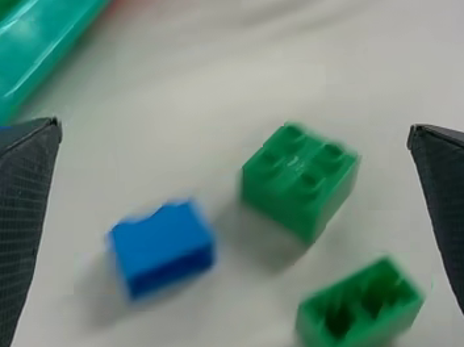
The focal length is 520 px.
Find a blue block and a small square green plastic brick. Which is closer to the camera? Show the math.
Blue block: at (163, 249), depth ≈ 16.5 cm
Small square green plastic brick: at (350, 318), depth ≈ 14.0 cm
Comparison: 14.0 < 16.5
Closer to the camera: small square green plastic brick
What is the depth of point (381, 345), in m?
0.15
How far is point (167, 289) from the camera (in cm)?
17.3
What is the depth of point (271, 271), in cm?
17.5
